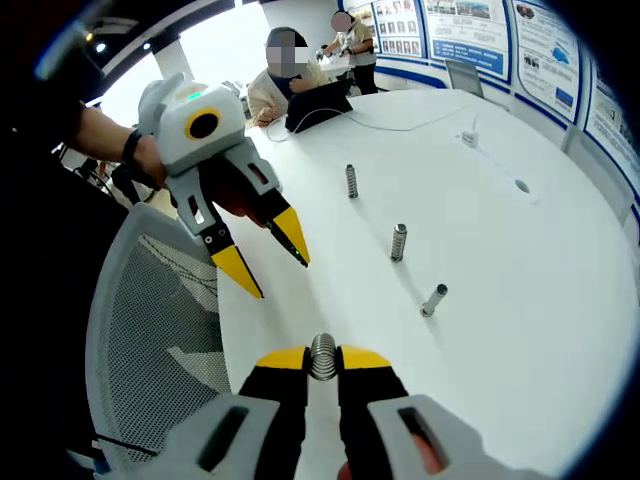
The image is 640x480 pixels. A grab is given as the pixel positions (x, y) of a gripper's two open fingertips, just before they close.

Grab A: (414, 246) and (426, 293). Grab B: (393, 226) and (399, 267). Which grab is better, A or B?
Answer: B

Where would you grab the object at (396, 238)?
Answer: [[386, 248], [409, 241]]

